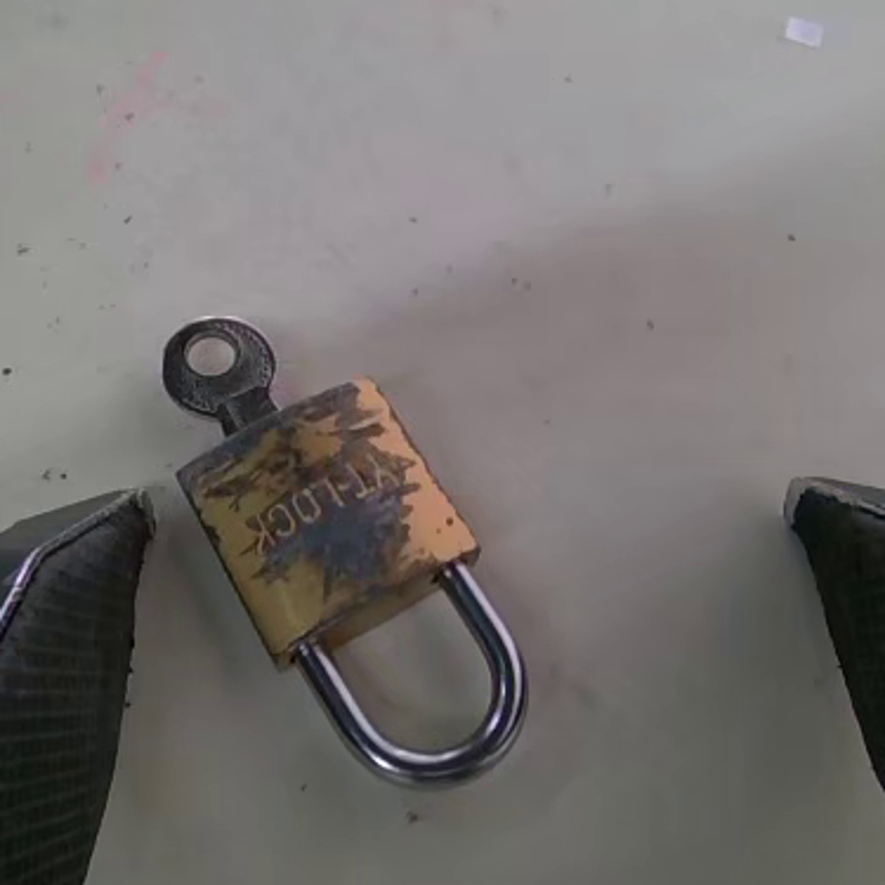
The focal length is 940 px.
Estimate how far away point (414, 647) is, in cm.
9.8
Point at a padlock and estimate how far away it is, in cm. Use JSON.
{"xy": [333, 527], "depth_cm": 9.3}
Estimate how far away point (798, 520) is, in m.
0.102
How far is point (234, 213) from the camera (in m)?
0.122
